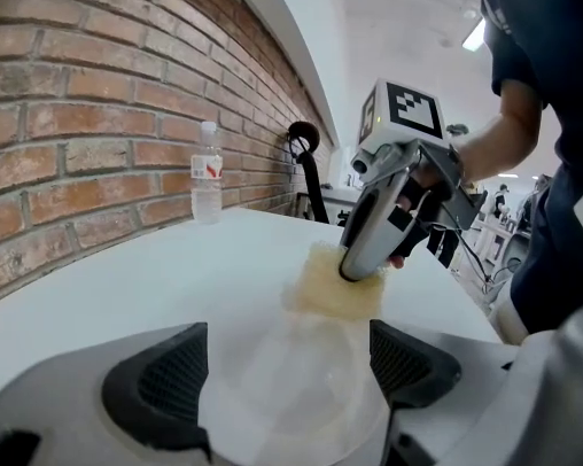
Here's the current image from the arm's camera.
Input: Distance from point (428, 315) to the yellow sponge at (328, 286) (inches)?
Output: ~5.5 inches
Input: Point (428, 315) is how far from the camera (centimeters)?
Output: ~16.3 centimeters
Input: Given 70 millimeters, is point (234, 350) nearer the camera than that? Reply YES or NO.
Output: NO
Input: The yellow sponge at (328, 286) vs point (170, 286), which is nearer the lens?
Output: The yellow sponge at (328, 286)
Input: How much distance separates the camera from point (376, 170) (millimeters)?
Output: ~166 millimeters
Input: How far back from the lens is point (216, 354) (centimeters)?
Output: ~11.1 centimeters
